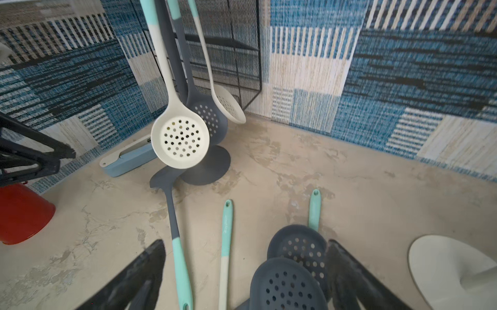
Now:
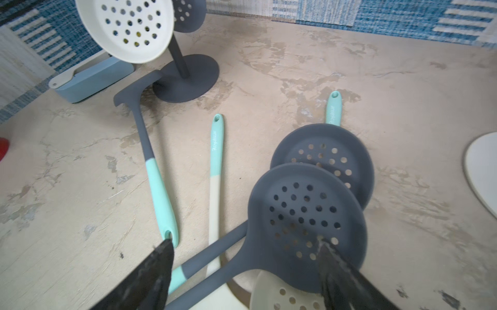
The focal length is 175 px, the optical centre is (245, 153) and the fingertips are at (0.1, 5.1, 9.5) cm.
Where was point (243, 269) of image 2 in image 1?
out of view
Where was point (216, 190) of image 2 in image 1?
[226, 270]
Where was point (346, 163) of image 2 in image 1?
[320, 257]
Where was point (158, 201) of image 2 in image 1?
[179, 276]
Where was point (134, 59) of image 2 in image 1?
[178, 165]
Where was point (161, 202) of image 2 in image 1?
[182, 277]
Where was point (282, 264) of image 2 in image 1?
out of view
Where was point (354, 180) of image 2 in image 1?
[325, 272]
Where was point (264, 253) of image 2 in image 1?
out of view
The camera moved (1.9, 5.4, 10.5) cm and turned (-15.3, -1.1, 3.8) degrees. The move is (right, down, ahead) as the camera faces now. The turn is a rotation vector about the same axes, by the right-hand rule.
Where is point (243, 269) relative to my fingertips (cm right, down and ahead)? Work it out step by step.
Same point in image 1: out of view, so can't triangulate
Depth ≈ 17.4 cm
Right of the camera ≈ -0.2 cm
Down from the camera ≈ 10.8 cm
Offset = (right, down, depth) - fingertips = (-0.2, 10.8, 17.4) - (0.1, 5.1, 9.5) = (-0.3, 5.7, 7.9) cm
Would closing now pinch that exact spot? no
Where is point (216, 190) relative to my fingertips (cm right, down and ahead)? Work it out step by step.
Same point in image 1: (226, 270)
Lens distortion: small, but non-square pixels can throw off triangulation
Depth ≈ 22.5 cm
Right of the camera ≈ -3.7 cm
Down from the camera ≈ 4.5 cm
Offset = (right, down, depth) - fingertips = (-3.7, 4.5, 22.5) - (0.1, 5.1, 9.5) = (-3.8, -0.6, 13.0) cm
Would closing now pinch that exact spot? no
